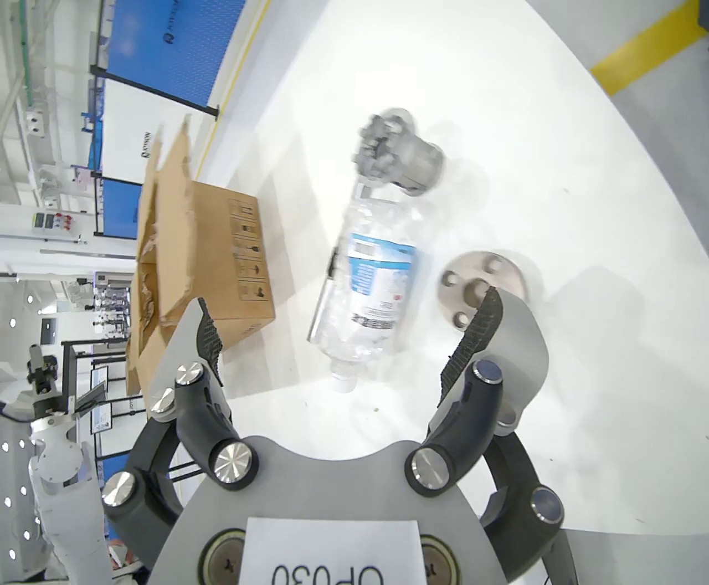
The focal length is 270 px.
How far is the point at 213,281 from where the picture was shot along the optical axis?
0.395 m

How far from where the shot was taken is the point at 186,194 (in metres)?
0.297

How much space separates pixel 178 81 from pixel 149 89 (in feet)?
0.988

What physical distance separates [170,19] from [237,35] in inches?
21.76

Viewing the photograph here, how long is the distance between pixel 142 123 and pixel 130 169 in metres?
0.735

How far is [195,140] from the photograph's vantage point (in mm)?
3092

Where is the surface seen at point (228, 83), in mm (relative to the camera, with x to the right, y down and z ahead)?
(-1155, -2061, 2636)

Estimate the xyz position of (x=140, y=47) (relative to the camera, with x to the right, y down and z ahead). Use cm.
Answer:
(-175.2, -207.9, 213.6)

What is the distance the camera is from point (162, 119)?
9.057 ft

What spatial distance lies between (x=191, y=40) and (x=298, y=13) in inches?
48.88

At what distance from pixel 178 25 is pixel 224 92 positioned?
2.238 ft

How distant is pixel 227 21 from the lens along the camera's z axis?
2.148 meters

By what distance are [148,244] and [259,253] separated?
28.0 cm

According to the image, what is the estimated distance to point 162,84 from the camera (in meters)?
2.458

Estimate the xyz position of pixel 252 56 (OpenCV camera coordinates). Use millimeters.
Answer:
(-760, -1976, 2196)

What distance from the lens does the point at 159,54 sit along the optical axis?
2227 mm

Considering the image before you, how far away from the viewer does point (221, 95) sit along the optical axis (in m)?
2.734

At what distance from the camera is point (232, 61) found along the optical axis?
2475 mm
